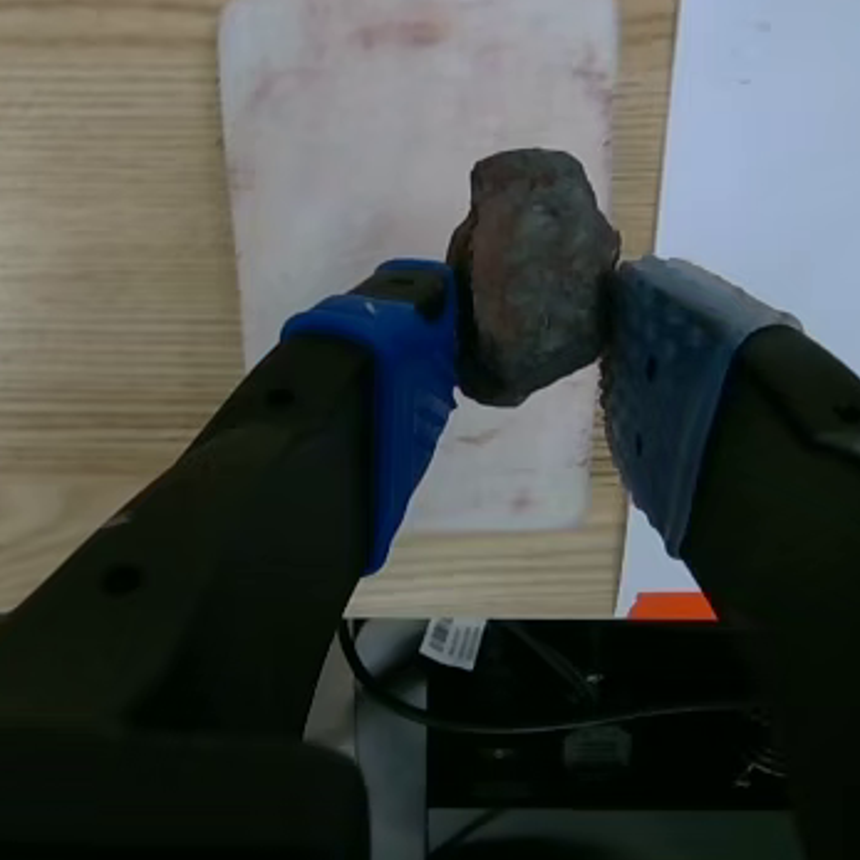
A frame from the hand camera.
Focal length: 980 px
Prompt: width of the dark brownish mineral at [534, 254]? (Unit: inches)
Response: 0.8

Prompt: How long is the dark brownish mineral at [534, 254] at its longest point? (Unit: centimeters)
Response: 3.2

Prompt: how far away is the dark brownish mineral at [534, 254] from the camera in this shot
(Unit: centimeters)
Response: 12.6

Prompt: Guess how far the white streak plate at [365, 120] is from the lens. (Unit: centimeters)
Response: 15.1

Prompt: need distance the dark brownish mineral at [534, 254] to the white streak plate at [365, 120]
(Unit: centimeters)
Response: 4.1

